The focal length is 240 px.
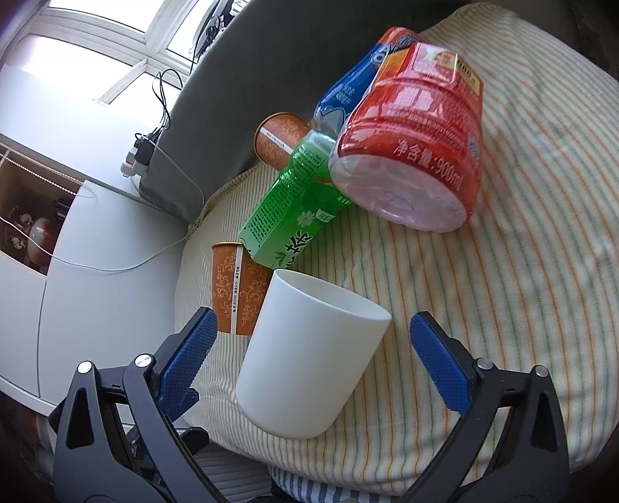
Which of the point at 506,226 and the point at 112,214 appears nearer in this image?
the point at 506,226

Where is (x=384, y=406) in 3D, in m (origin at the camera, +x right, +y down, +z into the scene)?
(0.048, 0.105, 0.123)

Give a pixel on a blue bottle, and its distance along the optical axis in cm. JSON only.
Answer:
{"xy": [348, 93], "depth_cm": 16.3}

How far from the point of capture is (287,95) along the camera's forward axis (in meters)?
0.332

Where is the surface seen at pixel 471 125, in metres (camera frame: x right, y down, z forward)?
(0.079, -0.058, 0.087)

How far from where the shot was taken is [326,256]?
8.26 inches

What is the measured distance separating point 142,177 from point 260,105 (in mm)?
383

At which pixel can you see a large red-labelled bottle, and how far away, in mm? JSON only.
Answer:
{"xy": [414, 155], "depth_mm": 82}

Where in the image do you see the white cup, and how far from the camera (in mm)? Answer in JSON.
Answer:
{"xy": [310, 360], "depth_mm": 105}

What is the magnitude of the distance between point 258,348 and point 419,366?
0.311 ft

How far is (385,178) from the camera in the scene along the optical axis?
10.1 cm

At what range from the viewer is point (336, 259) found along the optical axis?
0.200m

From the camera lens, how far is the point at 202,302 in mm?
397

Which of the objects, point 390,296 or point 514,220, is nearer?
point 514,220

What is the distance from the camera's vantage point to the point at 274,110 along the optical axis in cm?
35.5

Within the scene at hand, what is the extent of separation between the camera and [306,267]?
0.223m

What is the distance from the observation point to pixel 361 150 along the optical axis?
9.4 cm

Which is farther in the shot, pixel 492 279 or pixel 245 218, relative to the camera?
pixel 245 218

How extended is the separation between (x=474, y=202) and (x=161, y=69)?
1.342 metres

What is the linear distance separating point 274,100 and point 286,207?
26.3cm
